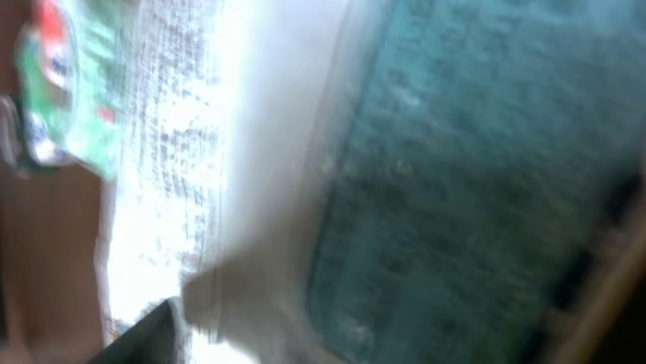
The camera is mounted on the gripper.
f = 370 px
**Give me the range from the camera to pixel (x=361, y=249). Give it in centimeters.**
8.2 centimeters

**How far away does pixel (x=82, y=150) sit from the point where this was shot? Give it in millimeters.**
153 millimeters

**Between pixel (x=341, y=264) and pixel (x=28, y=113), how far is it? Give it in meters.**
0.221 meters

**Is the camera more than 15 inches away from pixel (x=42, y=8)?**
No

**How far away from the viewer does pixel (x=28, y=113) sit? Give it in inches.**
8.1 inches

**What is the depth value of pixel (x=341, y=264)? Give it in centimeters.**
8.5 centimeters

